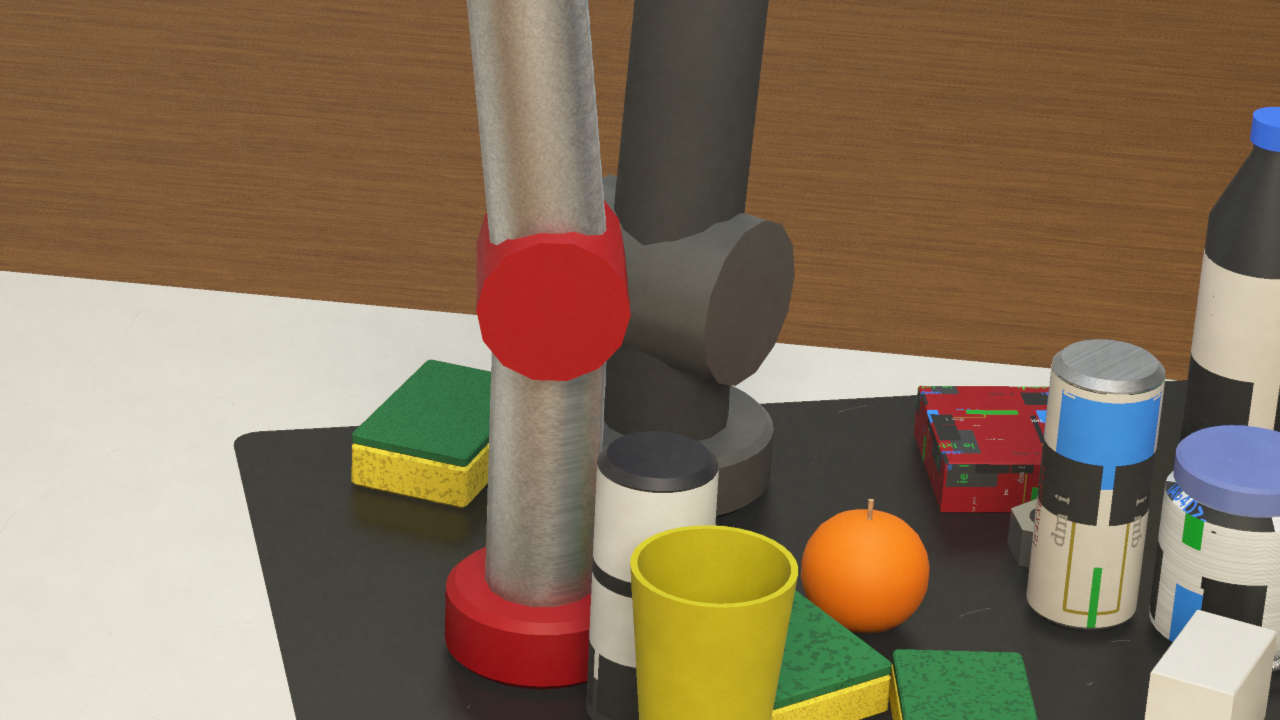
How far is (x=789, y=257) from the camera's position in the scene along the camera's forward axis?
1672 millimetres

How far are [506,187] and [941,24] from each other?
3.600m

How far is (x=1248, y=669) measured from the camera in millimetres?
1476

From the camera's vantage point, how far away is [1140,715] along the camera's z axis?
1526 mm

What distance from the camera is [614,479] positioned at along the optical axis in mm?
1432

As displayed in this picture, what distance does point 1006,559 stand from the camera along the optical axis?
5.430ft

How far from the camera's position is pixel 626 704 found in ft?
4.831

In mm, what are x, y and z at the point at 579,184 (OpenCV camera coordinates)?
(-26, -76, 1437)

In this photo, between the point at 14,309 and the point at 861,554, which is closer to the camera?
the point at 861,554

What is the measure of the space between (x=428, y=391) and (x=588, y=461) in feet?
0.809

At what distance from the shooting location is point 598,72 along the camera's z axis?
4725mm

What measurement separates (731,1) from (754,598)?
1.030 ft

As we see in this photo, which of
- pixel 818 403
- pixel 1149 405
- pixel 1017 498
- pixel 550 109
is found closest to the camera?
pixel 550 109

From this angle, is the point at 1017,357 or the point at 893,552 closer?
the point at 893,552

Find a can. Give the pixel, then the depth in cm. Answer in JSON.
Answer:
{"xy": [1095, 484], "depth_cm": 155.4}

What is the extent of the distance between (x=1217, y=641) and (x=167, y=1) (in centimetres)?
360.6

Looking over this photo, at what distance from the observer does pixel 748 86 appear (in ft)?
5.302

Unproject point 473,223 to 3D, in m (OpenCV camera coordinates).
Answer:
(-0.211, -0.173, 4.216)
